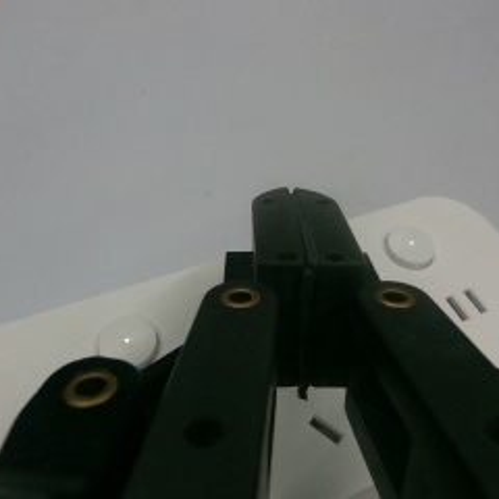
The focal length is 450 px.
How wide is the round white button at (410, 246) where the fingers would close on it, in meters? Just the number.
0.015
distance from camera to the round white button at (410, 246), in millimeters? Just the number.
135
